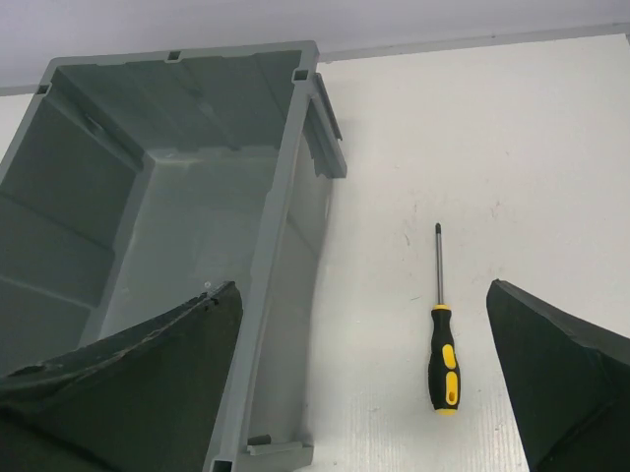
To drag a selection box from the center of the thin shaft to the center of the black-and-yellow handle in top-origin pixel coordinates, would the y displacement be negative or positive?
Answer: positive
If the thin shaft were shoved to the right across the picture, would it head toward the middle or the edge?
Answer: the edge
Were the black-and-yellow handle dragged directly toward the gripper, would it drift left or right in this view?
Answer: left
